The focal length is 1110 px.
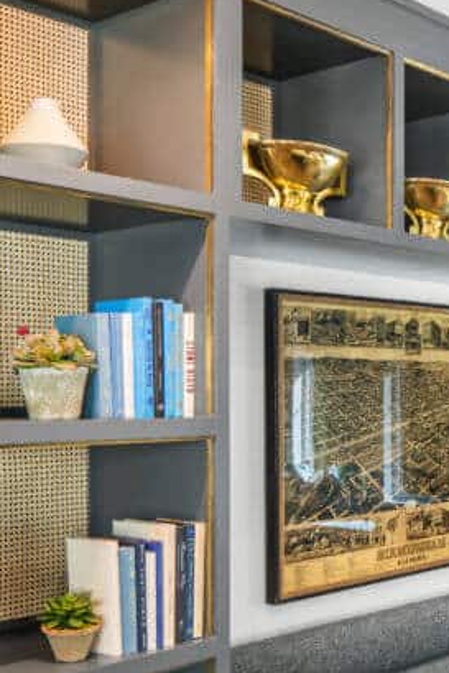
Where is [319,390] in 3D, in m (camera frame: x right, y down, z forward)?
(0.25, 0.14, 2.93)

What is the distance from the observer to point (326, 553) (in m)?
2.92

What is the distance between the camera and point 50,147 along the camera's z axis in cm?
196

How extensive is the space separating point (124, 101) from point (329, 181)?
1.76 feet

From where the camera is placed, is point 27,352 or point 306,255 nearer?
point 27,352

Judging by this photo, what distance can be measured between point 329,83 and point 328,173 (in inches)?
12.0

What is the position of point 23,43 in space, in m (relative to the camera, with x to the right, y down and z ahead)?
(-0.39, -0.58, 2.29)

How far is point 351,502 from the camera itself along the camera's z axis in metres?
3.01

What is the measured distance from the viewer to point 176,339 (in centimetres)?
210

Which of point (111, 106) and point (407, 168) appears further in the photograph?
point (407, 168)

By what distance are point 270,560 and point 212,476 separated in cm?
73

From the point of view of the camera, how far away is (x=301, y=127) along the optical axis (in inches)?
111

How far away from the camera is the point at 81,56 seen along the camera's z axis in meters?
2.41

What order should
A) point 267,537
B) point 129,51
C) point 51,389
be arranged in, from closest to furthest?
point 51,389, point 129,51, point 267,537

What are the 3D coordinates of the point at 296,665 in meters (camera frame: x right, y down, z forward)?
(0.17, 0.80, 2.64)

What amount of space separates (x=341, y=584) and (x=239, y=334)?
76cm

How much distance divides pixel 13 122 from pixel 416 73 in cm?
104

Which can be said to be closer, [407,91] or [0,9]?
[0,9]

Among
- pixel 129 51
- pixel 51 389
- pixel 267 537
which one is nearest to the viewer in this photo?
pixel 51 389

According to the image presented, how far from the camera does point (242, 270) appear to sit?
109 inches

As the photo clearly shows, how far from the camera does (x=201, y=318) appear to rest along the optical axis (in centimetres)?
214

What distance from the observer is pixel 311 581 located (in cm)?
286

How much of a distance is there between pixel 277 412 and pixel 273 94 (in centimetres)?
81
